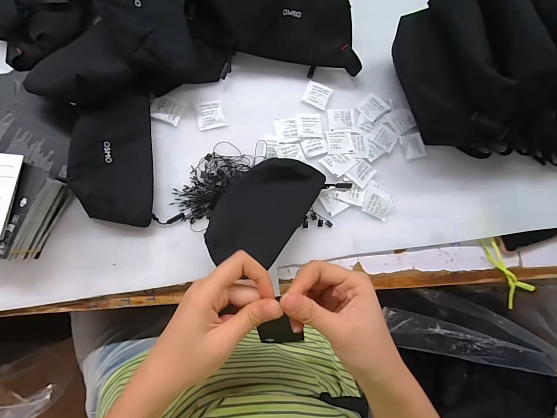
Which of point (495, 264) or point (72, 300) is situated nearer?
point (72, 300)

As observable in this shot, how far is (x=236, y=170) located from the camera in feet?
1.337

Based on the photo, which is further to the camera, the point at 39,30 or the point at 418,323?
the point at 418,323

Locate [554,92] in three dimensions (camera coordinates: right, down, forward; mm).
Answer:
(327, -138, 349)

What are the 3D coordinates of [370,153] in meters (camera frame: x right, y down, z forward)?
(0.140, -0.085, 0.441)

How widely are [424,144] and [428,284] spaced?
216 millimetres

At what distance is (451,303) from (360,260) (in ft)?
0.989

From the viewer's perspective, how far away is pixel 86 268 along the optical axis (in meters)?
0.362

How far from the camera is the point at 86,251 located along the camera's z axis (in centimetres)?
36.3

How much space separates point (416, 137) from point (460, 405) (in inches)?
26.85

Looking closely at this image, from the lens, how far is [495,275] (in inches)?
17.65

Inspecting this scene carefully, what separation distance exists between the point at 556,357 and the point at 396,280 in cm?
25.6

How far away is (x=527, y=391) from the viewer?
0.730 m

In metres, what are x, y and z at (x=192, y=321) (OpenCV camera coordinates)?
(-0.063, 0.083, 0.210)

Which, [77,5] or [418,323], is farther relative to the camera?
[418,323]

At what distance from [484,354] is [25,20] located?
0.825m

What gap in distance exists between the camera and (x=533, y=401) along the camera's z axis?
0.716m

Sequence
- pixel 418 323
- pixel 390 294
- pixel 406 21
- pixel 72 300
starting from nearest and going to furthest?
pixel 72 300 → pixel 406 21 → pixel 418 323 → pixel 390 294

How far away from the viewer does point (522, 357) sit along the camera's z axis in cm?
44.5

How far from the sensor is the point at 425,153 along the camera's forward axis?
459 mm

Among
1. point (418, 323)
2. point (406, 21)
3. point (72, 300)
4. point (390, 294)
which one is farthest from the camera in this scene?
point (390, 294)

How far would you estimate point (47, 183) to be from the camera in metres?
0.335

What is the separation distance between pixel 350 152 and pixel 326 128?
51mm
